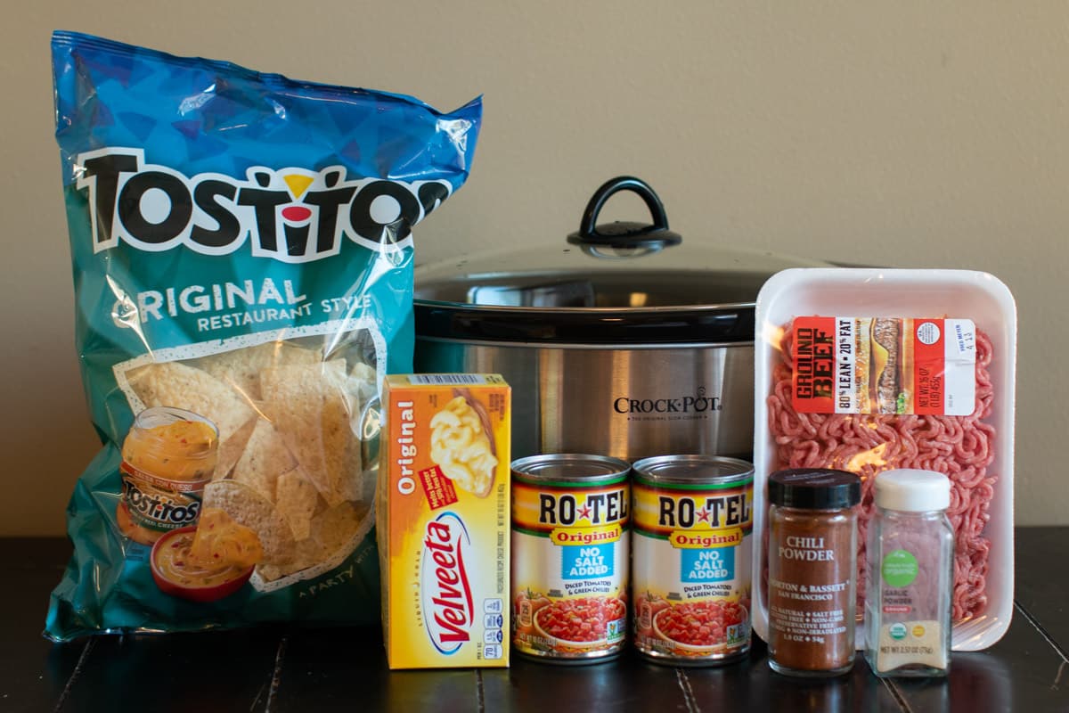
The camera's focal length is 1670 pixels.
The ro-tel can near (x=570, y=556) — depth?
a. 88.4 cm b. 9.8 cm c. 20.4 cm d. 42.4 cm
a
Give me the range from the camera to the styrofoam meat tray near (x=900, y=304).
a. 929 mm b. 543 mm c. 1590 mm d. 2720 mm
a
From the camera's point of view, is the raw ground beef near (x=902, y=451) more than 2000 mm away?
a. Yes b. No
b
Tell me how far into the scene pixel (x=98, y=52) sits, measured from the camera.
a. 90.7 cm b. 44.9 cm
a
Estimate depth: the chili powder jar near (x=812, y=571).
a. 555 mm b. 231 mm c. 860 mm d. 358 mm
c
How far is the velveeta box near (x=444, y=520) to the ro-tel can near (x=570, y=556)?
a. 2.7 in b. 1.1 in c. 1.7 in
a
